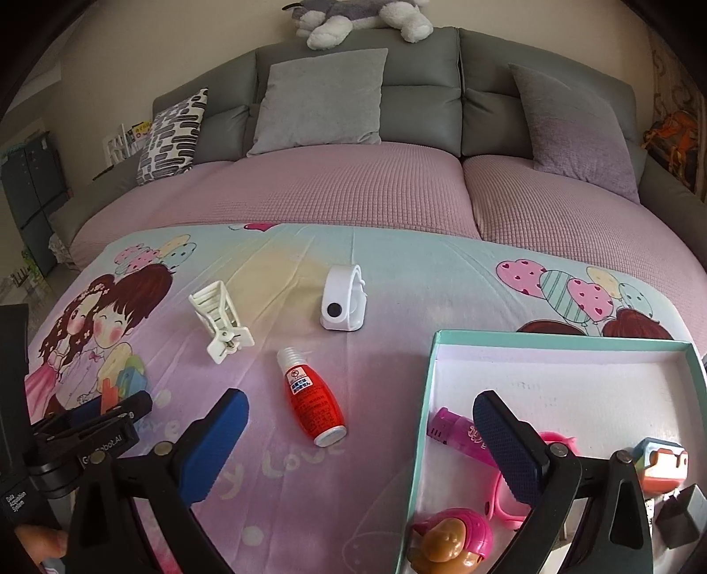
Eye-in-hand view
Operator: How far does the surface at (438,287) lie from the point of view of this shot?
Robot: 23.4cm.
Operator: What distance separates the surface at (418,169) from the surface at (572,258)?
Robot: 33.9cm.
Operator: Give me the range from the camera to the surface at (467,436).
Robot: 12.8cm.
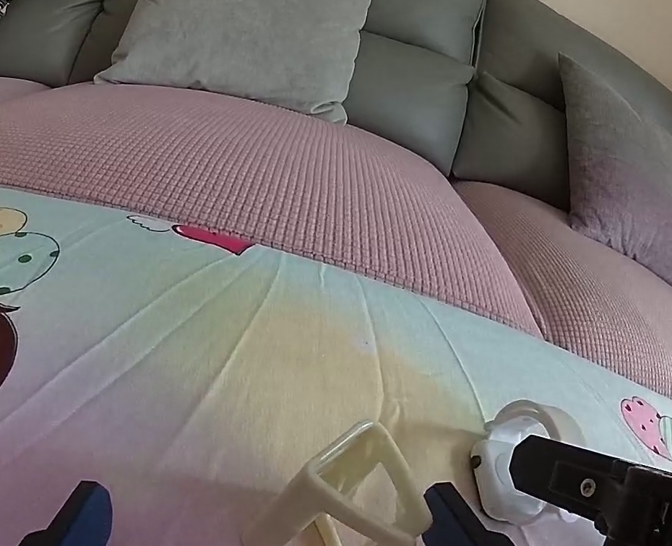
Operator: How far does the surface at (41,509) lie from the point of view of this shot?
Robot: 9.8cm.
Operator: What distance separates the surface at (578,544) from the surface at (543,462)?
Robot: 6.4cm.
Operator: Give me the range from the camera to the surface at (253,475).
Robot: 13.7cm.
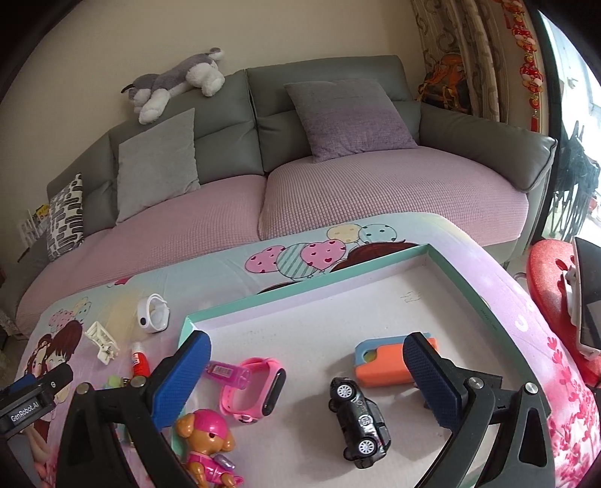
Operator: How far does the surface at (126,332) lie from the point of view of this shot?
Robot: 26.2cm.
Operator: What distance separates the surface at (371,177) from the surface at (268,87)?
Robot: 69.4cm.
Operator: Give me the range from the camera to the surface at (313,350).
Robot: 20.5cm.
